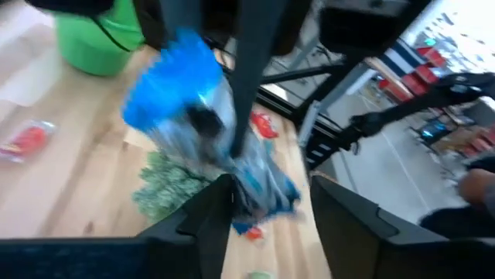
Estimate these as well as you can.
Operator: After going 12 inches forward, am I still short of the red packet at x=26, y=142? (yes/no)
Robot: no
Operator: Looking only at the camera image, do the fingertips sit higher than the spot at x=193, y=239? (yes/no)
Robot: yes
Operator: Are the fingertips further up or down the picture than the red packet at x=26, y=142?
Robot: down
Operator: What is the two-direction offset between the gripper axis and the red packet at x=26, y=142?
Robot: left by 31.1 centimeters, down by 5.9 centimeters
